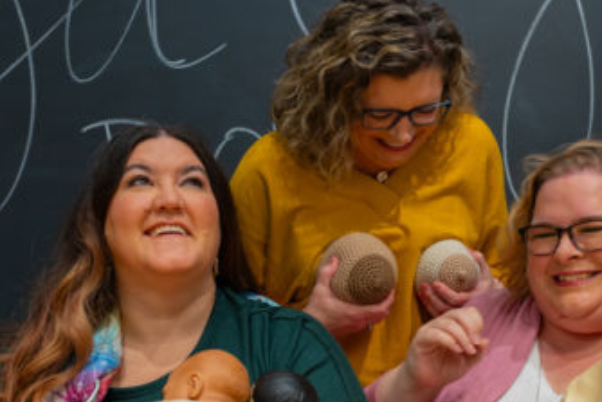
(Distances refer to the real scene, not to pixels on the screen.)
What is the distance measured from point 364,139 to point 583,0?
100cm

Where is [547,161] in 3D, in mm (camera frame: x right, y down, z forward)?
(492, -78, 2382)

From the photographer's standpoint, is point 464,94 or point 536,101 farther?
point 536,101

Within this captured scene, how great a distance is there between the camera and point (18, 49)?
124 inches

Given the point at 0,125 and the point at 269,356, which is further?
the point at 0,125

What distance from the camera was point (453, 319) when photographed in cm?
224

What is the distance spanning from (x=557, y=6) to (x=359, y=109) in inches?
37.7

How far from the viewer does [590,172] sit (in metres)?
2.30

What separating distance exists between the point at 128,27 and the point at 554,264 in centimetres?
144

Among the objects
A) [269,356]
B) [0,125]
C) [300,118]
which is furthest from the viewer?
[0,125]

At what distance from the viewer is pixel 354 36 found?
2.52 m

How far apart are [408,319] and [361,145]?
400 mm

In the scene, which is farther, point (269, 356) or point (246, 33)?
point (246, 33)

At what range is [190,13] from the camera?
3202mm

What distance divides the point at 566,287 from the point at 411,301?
471 mm

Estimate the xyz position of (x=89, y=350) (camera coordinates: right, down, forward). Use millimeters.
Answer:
(-396, 279, 2198)

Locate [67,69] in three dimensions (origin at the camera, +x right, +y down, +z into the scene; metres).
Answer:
(-0.62, -0.35, 3.17)

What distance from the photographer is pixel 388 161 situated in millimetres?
2626

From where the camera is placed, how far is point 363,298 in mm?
2435

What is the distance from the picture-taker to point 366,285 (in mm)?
2420

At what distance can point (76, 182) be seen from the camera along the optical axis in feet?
10.4

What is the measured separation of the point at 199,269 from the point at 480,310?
24.6 inches

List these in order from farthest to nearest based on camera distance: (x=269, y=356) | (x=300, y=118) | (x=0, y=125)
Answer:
1. (x=0, y=125)
2. (x=300, y=118)
3. (x=269, y=356)
